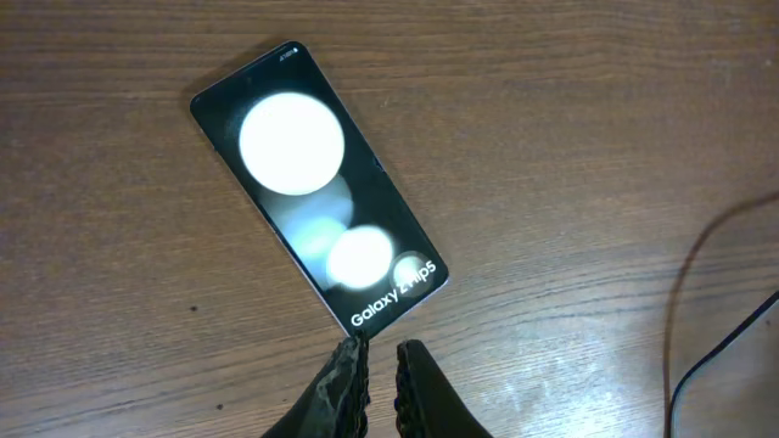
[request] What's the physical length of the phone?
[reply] Taking its longest dimension, the phone measures about 0.16 m.
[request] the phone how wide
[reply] The span of the phone from edge to edge is 0.07 m.
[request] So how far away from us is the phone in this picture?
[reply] The camera's distance to the phone comes out to 0.21 m.
